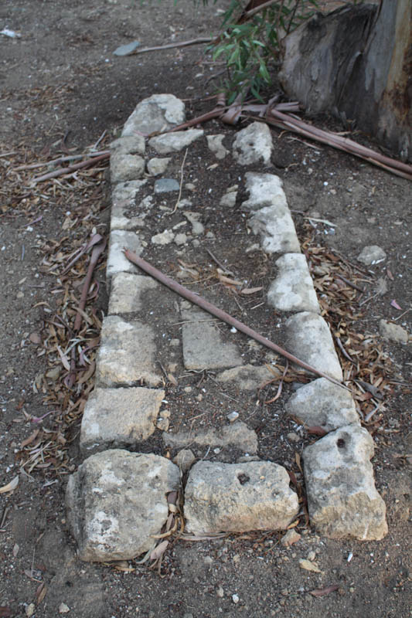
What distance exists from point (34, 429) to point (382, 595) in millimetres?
1523

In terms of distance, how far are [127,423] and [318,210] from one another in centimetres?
170

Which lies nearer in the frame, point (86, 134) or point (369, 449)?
point (369, 449)

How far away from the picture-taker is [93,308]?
285 cm

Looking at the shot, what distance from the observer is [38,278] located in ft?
10.2

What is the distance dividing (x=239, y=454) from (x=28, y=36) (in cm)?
502

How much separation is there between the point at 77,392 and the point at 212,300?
756 mm

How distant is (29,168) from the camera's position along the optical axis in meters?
3.83

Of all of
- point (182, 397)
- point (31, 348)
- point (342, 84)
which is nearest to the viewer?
point (182, 397)

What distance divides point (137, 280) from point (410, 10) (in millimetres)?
1973

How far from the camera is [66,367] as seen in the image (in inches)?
103

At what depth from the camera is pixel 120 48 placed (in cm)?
499

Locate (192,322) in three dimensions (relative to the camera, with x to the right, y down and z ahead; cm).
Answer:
(-6, 6, 246)

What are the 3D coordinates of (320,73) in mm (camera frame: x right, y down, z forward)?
(708, -1456, 3338)

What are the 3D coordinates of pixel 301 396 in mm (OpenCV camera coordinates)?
(377, 348, 2139)

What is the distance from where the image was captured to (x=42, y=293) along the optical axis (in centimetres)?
302

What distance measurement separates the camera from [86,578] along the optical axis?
5.90 ft

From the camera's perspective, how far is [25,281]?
10.2ft

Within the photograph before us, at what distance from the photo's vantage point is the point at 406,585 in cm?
175

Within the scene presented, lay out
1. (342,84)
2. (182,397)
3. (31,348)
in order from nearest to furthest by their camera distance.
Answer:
(182,397) → (31,348) → (342,84)

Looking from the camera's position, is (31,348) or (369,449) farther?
(31,348)

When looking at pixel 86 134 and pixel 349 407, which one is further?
pixel 86 134

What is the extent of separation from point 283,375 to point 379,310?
72 centimetres
